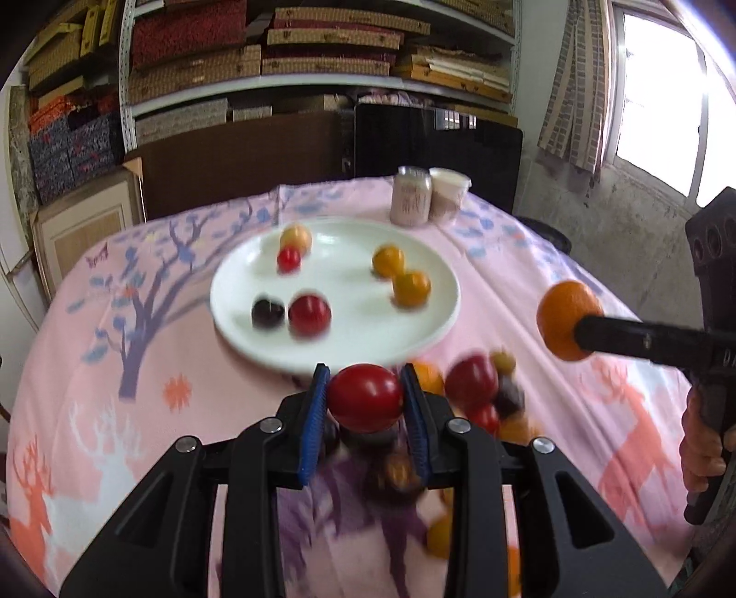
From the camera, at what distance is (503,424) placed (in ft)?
0.582

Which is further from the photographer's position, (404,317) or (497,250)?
(497,250)

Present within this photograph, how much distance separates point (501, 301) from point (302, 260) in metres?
0.252

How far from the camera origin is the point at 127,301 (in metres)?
0.279

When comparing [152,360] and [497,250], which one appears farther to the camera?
[497,250]

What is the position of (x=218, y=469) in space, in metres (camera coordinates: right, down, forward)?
(-0.041, 0.047, 0.062)

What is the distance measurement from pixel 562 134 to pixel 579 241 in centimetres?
58.7

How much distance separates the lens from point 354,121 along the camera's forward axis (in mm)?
930

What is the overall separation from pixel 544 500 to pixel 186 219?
0.587 m

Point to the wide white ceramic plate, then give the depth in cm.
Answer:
(442, 322), 24.6 cm

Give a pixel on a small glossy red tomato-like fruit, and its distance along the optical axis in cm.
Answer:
(365, 397), 10.1 cm

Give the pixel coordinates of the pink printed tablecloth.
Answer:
(115, 391)

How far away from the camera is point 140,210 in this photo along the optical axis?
773 mm

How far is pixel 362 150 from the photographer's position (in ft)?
3.316

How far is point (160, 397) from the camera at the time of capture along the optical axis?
192 millimetres

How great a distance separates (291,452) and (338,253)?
313 millimetres

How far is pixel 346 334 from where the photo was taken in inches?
10.28

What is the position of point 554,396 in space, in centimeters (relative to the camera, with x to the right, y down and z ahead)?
(18.1, 8.8, 21.4)

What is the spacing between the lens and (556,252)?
41.0 centimetres

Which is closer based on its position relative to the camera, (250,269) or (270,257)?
(250,269)
